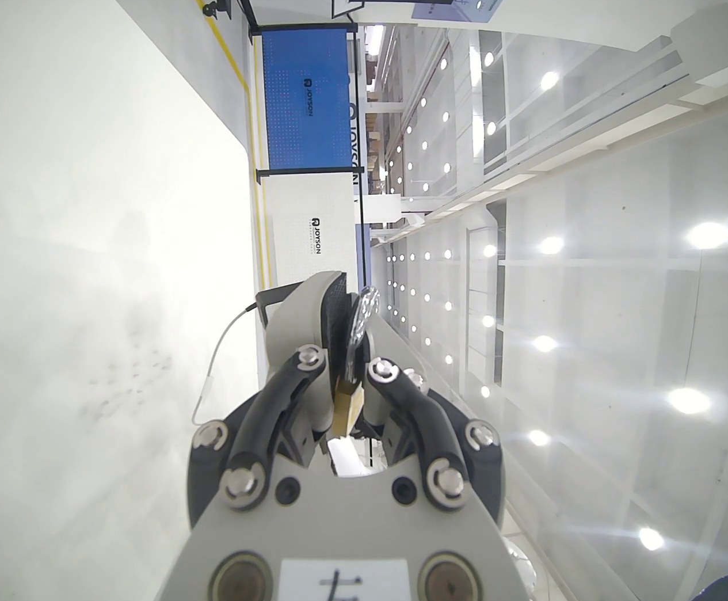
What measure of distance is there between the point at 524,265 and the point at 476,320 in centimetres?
212.0

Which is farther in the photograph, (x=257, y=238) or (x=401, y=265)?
(x=401, y=265)

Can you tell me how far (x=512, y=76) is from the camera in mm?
6764

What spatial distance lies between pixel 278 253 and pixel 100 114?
2.981 m

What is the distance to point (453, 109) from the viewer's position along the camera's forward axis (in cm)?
815.0

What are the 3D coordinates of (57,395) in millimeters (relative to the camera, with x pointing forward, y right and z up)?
(167, -213, -66)

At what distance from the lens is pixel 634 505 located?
5.117 m

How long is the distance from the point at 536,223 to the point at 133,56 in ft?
27.490

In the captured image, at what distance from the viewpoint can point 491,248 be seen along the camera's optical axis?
8.096m

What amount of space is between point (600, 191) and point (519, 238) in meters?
1.993

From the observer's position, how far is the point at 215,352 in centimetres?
40.9

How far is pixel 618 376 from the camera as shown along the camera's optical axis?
18.080 ft

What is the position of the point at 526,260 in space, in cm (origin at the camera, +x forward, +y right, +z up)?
(725.4, 424.3, 104.5)

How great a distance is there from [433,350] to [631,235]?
248.05 inches

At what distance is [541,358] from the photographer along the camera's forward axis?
6925 mm

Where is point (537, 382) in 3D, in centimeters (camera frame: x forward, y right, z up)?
(703.2, 441.9, -209.2)

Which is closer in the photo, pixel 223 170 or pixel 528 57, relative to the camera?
pixel 223 170

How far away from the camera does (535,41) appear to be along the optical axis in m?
6.136

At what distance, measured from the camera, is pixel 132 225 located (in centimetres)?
24.3

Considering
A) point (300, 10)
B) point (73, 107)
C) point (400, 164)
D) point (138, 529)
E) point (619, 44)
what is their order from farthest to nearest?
point (400, 164) > point (619, 44) > point (300, 10) > point (138, 529) > point (73, 107)

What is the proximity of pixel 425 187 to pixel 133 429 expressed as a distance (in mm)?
10201

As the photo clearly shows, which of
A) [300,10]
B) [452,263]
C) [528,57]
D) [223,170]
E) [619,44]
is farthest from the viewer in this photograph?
[452,263]

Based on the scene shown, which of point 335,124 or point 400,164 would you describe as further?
point 400,164
